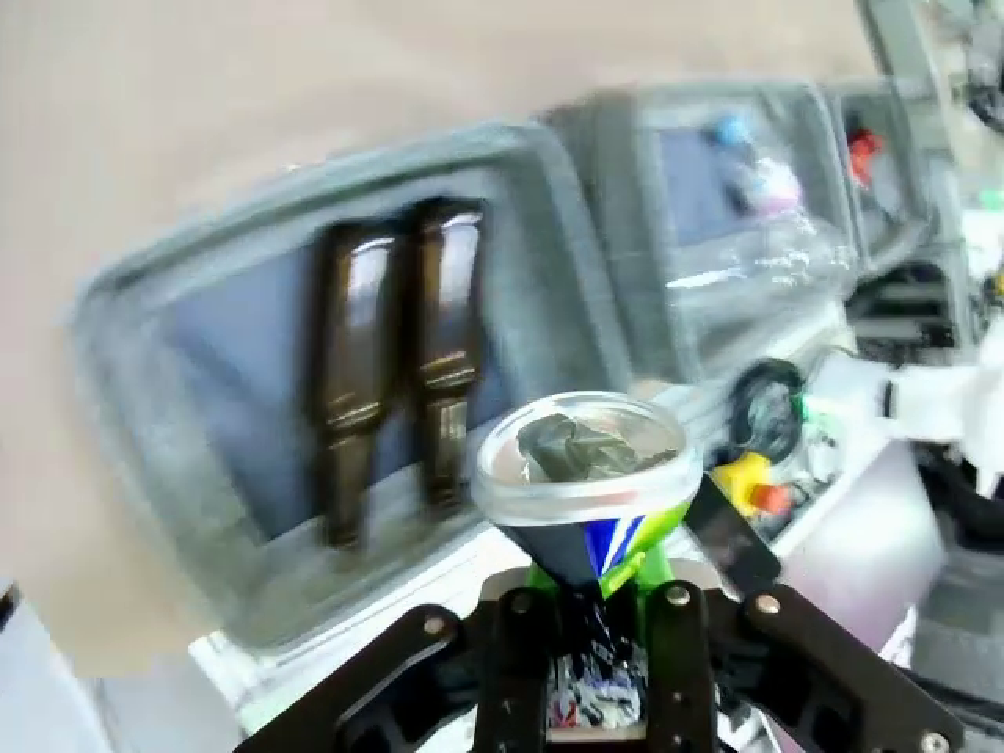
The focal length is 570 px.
Input: I'm about to grab the brown bottle seen at column 447, row 223. How wide is it?
A. 8.6 centimeters
B. 16.6 centimeters
C. 4.4 centimeters
Output: C
Input: Estimate the physical length of the brown bottle seen at column 447, row 223 from the picture.
A. 20.1 centimeters
B. 28.6 centimeters
Output: A
Input: How far does the camera sit from the brown bottle seen at column 447, row 223?
A. 20.4 centimeters
B. 33.2 centimeters
Output: B
